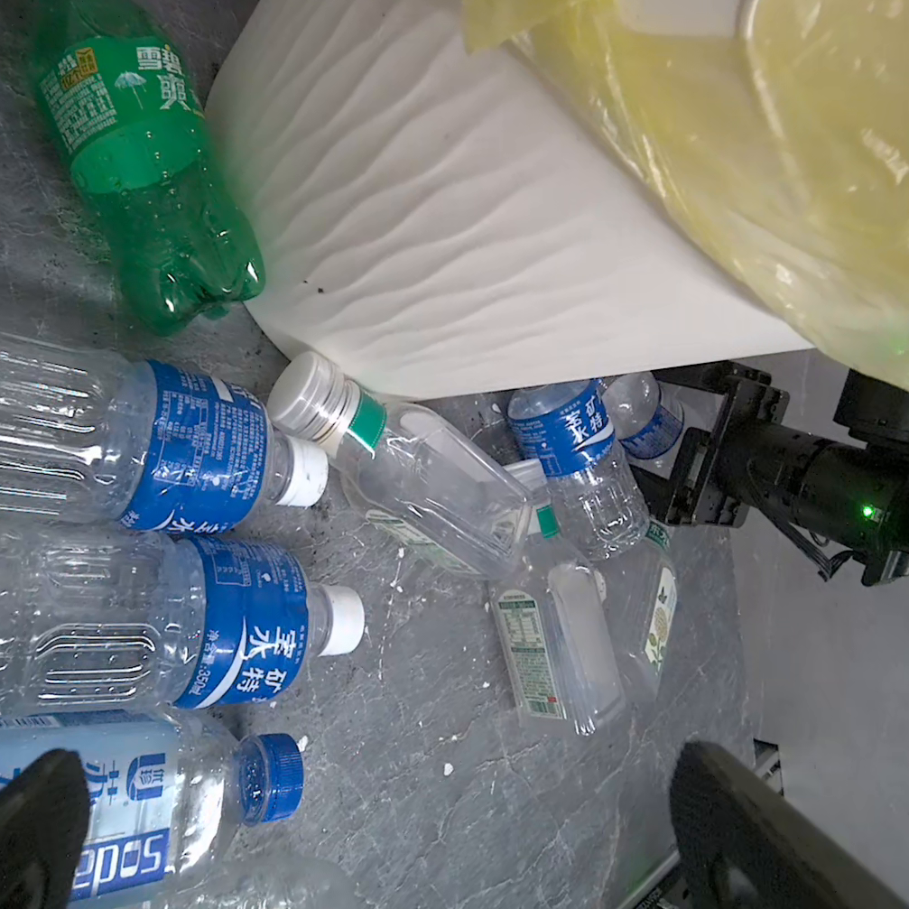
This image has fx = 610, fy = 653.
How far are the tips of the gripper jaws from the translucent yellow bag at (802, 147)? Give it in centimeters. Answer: Distance is 14.2 cm.
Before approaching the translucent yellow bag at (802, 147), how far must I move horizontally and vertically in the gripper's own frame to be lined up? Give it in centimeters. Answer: To center the translucent yellow bag at (802, 147) on the tool axis, the gripper moves 8.9 cm to the right and 8.2 cm up.
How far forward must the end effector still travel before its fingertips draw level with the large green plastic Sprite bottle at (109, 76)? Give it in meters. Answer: The large green plastic Sprite bottle at (109, 76): 0.200 m.
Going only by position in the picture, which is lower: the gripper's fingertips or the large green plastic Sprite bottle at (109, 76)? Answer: The gripper's fingertips are lower in the picture.
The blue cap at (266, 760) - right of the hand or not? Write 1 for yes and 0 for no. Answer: 0
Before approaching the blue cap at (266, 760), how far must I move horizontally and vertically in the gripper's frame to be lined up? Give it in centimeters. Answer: The alignment correction needed for the blue cap at (266, 760) in the gripper's frame is 4.8 cm to the left and 14.4 cm down.
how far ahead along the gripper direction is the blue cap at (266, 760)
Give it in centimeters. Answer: 11.4 cm ahead.
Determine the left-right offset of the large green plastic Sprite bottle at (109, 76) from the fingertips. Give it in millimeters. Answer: It comes to 99 mm to the left.
